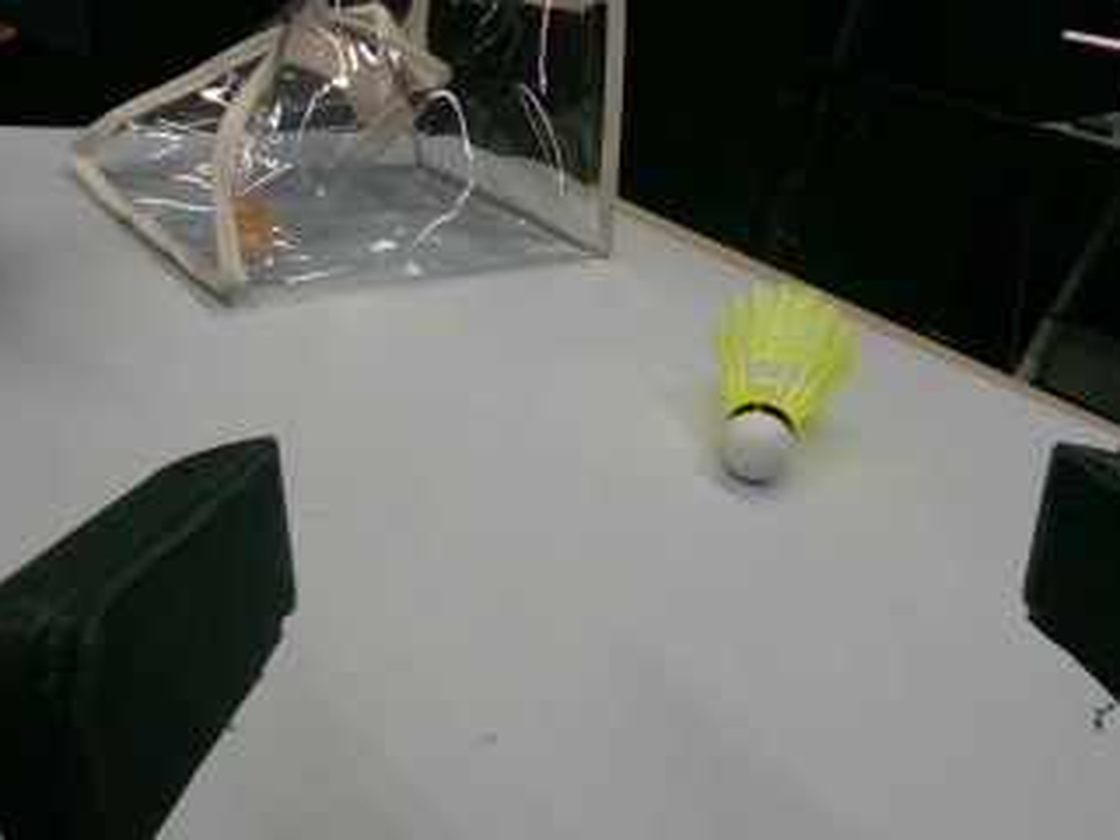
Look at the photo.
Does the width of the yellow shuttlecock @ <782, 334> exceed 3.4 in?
No
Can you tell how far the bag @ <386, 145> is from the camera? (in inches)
Approx. 17.9 in
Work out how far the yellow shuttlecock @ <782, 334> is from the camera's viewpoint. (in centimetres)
Approx. 31.8 cm
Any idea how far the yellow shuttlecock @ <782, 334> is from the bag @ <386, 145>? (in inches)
Approx. 10.9 in
